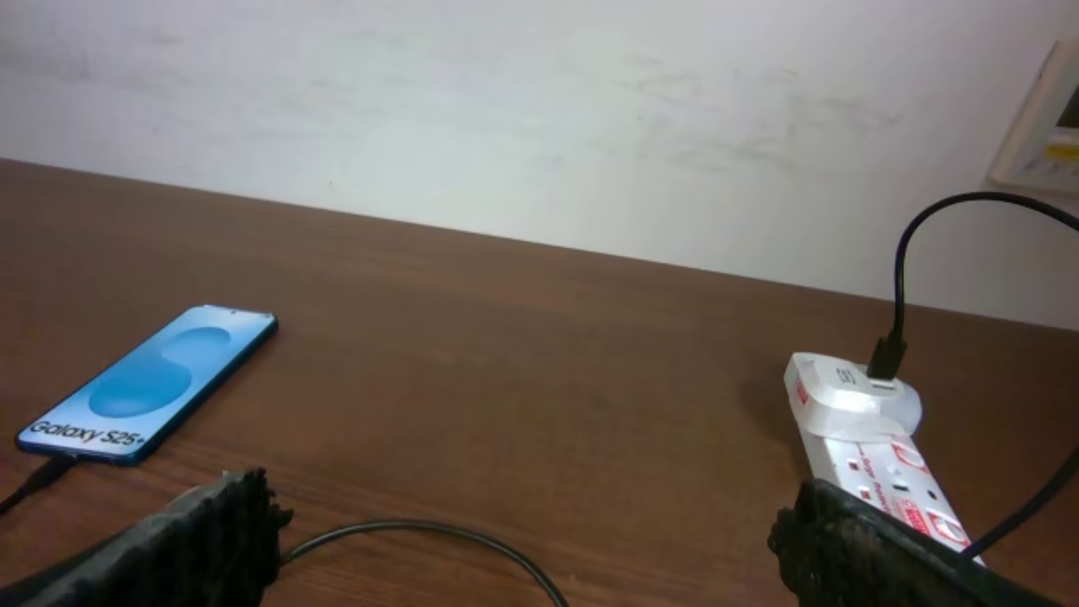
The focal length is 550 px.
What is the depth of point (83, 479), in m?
0.293
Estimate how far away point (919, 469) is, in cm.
32.5
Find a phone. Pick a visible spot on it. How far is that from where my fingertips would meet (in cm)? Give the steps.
Where the fingertips would meet: pixel (533, 502), depth ≈ 9.5 cm
Phone: pixel (113, 420), depth ≈ 32.1 cm
Ahead = object depth - fingertip depth = 32.1 - 9.5 = 22.6 cm
Right of the fingertips ≈ -24.9 cm
Down from the fingertips ≈ 3.6 cm
Distance = √(ahead² + right² + down²) = √(22.6² + (-24.9)² + 3.6²) = 33.8 cm
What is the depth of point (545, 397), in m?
0.393
